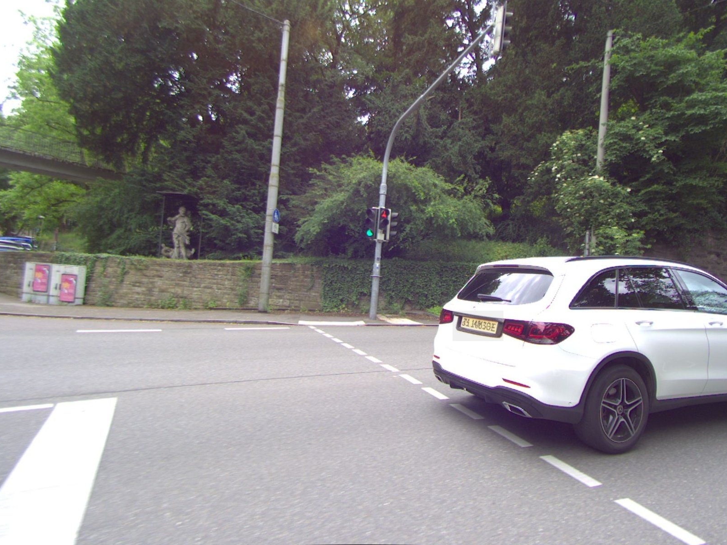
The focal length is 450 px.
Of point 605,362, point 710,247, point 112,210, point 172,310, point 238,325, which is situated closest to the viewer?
point 605,362

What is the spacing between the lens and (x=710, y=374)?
14.0ft

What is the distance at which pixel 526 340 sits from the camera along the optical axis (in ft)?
11.1

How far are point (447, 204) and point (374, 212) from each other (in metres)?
2.64

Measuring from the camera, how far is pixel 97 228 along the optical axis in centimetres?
2188

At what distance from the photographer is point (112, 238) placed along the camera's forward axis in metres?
20.8

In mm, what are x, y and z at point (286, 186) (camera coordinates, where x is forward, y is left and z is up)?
(19709, 3391, 3616)

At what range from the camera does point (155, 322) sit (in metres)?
10.2

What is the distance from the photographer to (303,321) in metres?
11.7

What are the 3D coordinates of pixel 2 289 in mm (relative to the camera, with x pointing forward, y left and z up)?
(16840, 13575, -622)

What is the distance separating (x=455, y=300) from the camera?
370cm

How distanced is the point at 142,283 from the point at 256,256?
3876mm

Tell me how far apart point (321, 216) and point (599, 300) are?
11.4 metres

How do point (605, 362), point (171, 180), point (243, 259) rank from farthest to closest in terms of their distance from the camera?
point (171, 180) → point (243, 259) → point (605, 362)

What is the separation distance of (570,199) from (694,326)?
12.6 meters

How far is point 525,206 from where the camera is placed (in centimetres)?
2228

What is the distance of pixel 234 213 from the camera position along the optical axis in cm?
1718

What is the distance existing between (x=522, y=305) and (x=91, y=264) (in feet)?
52.3

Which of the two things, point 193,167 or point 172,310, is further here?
point 193,167

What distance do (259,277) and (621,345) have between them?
1137cm

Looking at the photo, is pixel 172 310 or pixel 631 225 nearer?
pixel 172 310

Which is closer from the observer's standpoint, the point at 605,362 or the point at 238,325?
the point at 605,362

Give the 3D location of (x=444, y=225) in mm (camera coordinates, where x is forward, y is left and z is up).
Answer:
(14640, -2643, 1474)
